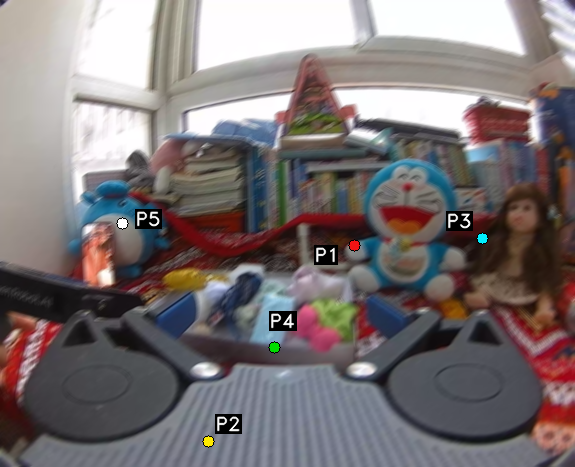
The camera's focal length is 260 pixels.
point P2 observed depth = 3.4 centimeters.
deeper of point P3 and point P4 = Point P3.
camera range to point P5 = 55.1 centimeters.
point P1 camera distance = 49.6 centimeters.
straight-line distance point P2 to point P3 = 55.7 centimeters.
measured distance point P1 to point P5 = 51.9 centimeters.
